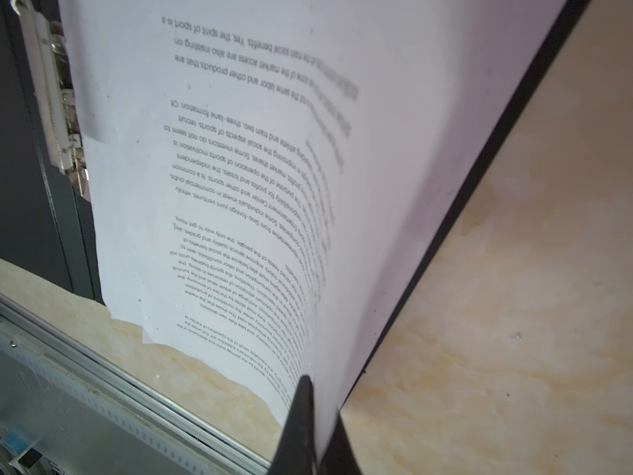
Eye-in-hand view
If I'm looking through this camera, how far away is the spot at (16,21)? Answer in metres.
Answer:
0.140 meters.
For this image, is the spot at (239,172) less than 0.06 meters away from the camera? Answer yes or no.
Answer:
No.
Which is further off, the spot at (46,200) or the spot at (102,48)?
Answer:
The spot at (46,200).
